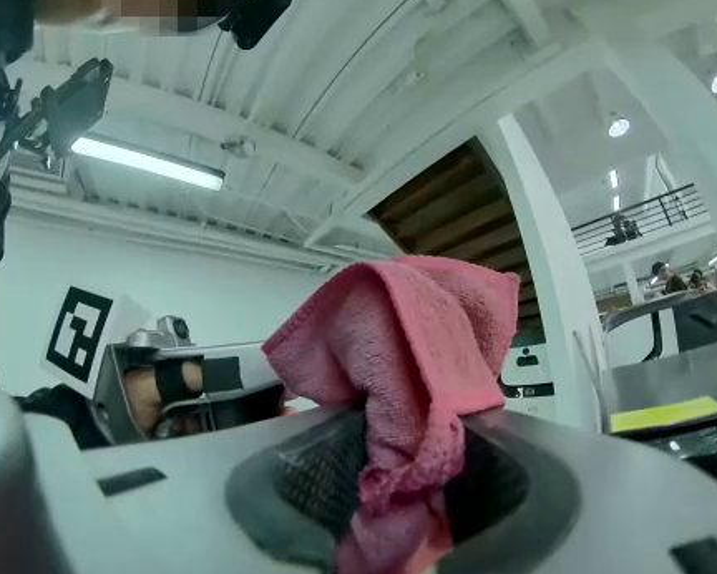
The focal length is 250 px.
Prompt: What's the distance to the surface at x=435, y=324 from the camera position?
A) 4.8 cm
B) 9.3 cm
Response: B

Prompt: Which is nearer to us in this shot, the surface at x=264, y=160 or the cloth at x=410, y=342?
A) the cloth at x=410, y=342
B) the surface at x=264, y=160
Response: A

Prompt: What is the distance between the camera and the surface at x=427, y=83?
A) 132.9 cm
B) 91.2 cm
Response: A

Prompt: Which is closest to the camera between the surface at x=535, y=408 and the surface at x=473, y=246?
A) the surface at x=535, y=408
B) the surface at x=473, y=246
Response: A

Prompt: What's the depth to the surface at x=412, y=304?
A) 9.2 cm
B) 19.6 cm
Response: A

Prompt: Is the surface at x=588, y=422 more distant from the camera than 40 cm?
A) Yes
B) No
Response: A

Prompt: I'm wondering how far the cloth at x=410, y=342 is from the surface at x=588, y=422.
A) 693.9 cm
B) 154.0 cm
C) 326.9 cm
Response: B

